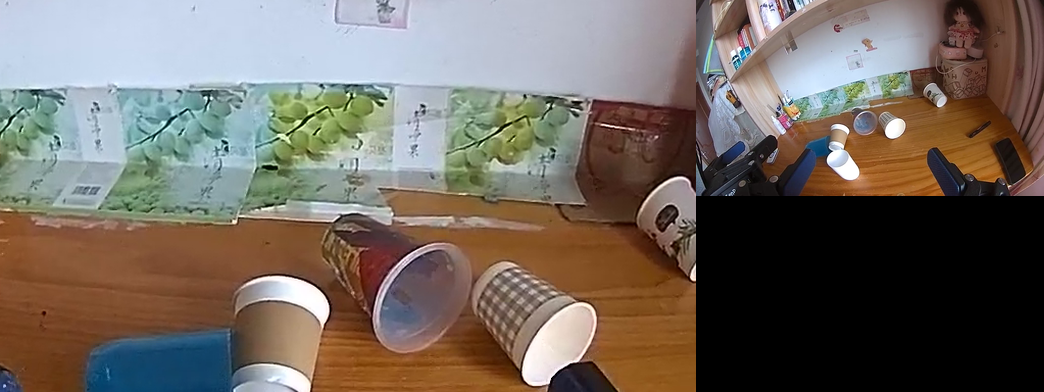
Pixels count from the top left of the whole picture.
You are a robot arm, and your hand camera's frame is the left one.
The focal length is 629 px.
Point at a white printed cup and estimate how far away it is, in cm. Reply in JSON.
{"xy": [682, 227], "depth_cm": 50.1}
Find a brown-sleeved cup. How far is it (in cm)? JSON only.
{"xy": [275, 346], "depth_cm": 41.1}
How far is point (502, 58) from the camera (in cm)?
60.6
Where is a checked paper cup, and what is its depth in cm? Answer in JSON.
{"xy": [533, 336], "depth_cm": 40.1}
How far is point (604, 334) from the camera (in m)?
0.47
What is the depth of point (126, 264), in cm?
57.8
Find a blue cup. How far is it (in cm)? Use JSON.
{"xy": [160, 382], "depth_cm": 39.0}
